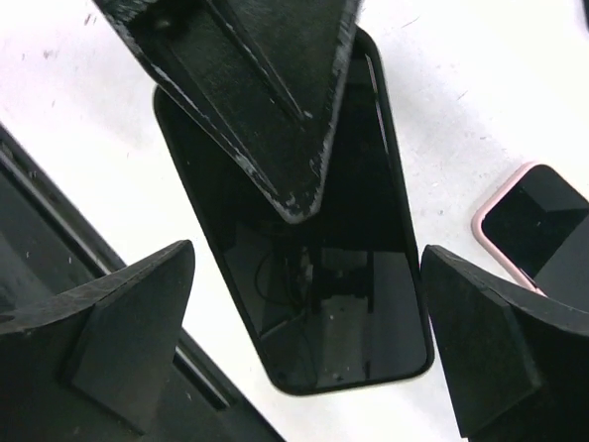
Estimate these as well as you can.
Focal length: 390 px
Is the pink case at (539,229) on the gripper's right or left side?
Right.

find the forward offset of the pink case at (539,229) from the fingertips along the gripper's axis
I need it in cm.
8.3 centimetres.

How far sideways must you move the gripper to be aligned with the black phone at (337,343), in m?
Right by 0.012 metres.

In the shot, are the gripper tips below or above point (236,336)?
Above.

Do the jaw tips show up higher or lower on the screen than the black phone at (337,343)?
Higher.

